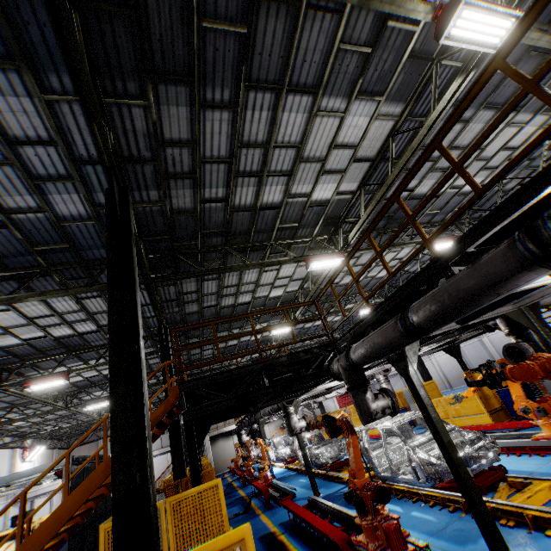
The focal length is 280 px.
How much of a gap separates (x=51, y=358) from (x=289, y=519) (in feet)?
44.4

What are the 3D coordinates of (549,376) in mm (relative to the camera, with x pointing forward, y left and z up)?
(2467, -2455, -906)

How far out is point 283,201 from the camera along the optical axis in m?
9.41

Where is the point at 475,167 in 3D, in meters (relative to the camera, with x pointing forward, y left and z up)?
(11.25, -8.17, 4.41)

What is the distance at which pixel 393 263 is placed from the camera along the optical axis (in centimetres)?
1744

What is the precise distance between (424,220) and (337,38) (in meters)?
10.5

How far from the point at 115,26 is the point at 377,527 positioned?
993cm

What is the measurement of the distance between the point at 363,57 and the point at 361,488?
9315 millimetres

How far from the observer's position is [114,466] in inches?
137

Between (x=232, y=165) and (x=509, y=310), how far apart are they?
7902 mm

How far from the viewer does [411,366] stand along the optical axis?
5.15 meters

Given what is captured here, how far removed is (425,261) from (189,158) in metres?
17.3

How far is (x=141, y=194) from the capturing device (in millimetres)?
7559

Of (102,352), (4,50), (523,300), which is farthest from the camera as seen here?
(102,352)

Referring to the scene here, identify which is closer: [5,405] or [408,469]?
[408,469]

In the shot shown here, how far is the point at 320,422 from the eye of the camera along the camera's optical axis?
6.82 metres

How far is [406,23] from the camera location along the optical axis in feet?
19.4

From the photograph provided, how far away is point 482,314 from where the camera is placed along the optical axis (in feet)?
18.4

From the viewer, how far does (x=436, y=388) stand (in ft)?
52.3

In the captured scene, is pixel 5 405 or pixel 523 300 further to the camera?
pixel 5 405

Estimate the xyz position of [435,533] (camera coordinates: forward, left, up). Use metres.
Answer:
(5.53, -3.21, -5.18)

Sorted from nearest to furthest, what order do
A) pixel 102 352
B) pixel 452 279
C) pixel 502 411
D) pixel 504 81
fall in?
pixel 452 279 < pixel 504 81 < pixel 502 411 < pixel 102 352

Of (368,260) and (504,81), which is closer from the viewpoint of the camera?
(504,81)
